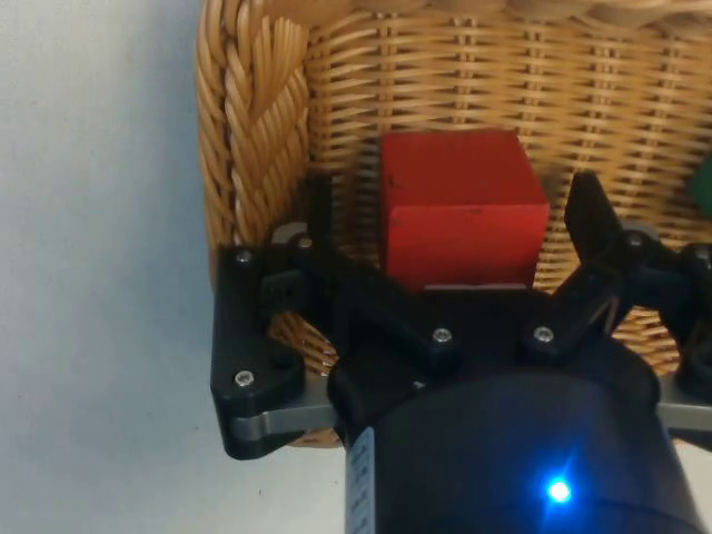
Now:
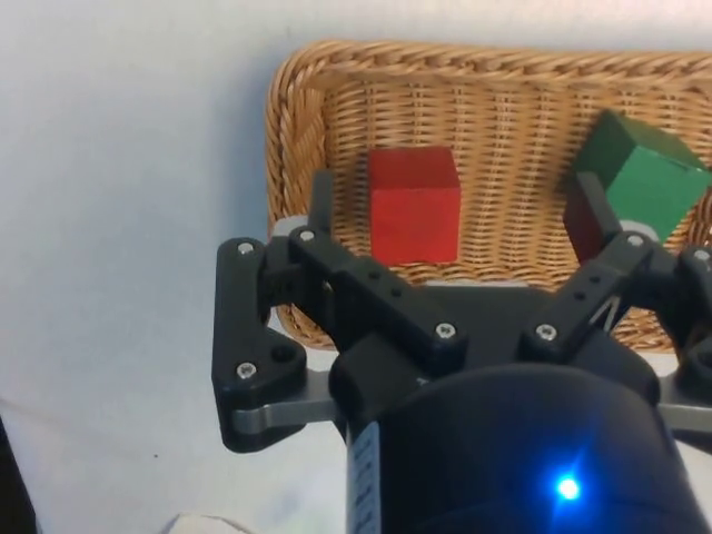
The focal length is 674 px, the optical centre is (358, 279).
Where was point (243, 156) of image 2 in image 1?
[175, 139]
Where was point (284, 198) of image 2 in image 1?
[235, 218]
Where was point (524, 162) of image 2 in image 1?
[627, 158]
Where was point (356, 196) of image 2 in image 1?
[360, 208]
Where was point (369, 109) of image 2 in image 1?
[385, 64]
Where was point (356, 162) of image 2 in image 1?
[359, 153]
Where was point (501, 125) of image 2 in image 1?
[599, 95]
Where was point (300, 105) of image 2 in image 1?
[264, 49]
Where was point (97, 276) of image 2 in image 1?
out of view
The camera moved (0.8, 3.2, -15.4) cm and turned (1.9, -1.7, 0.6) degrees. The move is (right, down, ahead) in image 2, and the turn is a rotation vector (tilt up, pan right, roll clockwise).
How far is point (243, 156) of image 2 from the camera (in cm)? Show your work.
In image 1: (175, 139)
Lens distortion: small
Without the rotation = (175, 139) rotated by (-1.9, 1.7, -0.6) degrees = (196, 165)
Parallax in x = 196 − 243 = -47 px
Pixels from centre = 196 − 358 = -162 px
Depth = (focal length × move right − pixels from centre × move ahead) ÷ parallax = (674 × 0.8 − (-162) × (-15.4)) ÷ (-47) = (539.2 − 2494.8) ÷ (-47) = -1955.6 ÷ (-47) = 41.6 cm
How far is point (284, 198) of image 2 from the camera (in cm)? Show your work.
In image 1: (235, 218)
Lens distortion: small
Without the rotation = (235, 218) rotated by (-1.9, 1.7, -0.6) degrees = (255, 242)
Parallax in y = 242 − 198 = 44 px
Pixels from centre = 242 − 279 = -37 px
Depth = (focal length × move down − pixels from centre × move ahead) ÷ parallax = (674 × 3.2 − (-37) × (-15.4)) ÷ 44 = (2156.8 − 569.8) ÷ 44 = 1587 ÷ 44 = 36.1 cm
